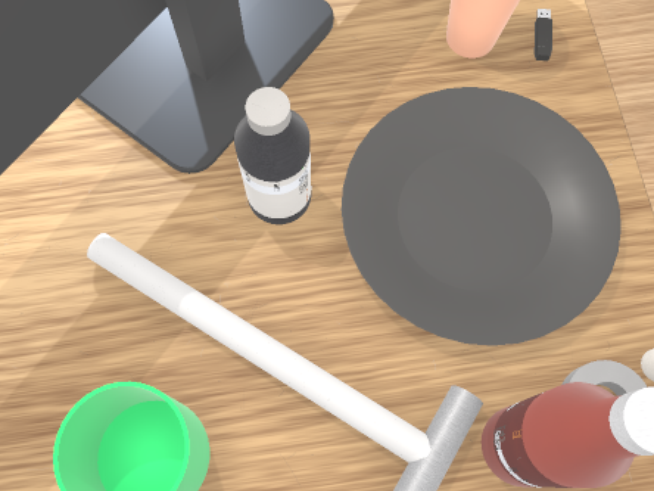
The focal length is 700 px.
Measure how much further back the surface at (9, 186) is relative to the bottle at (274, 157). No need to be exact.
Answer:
119 mm
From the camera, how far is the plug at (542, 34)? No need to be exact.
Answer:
656 mm
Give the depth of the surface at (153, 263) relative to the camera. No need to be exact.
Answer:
591 mm
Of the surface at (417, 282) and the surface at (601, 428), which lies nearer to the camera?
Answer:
The surface at (601, 428)
